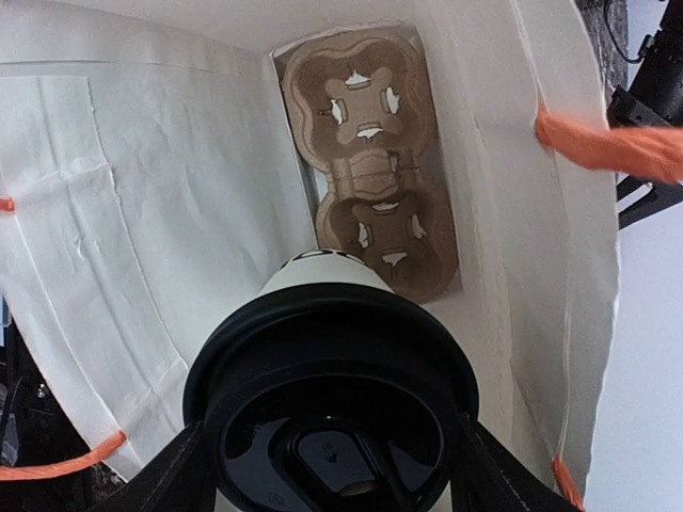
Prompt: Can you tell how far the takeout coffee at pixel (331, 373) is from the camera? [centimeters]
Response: Its depth is about 7.4 cm.

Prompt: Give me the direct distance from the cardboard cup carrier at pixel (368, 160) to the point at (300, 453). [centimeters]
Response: Looks like 22.9 cm.

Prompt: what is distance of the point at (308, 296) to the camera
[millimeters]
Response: It's about 86 mm away.

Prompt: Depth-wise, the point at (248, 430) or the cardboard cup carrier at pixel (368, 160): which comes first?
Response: It's the point at (248, 430).

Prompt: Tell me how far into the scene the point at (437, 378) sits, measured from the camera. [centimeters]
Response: The camera is 8.2 cm from the point at (437, 378).

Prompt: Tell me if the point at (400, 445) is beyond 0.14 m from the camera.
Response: No.

